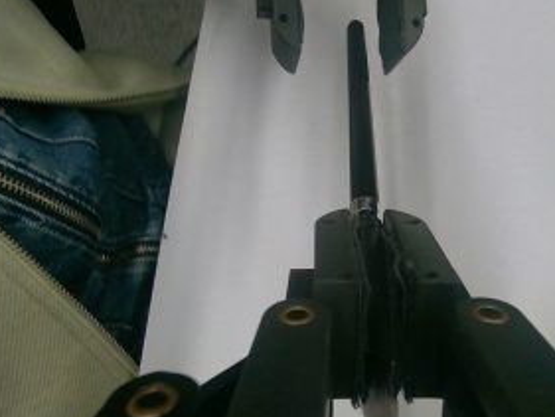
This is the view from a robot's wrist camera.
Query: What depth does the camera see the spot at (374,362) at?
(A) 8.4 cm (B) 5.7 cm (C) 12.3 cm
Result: A
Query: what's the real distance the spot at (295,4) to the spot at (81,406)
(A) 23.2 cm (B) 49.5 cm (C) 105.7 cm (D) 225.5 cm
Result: A
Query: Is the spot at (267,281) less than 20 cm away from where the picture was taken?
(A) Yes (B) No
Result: B
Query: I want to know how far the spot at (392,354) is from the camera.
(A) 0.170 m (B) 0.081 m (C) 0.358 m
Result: B
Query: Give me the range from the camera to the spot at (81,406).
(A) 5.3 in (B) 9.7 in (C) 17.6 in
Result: B
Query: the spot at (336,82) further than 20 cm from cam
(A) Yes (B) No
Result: A
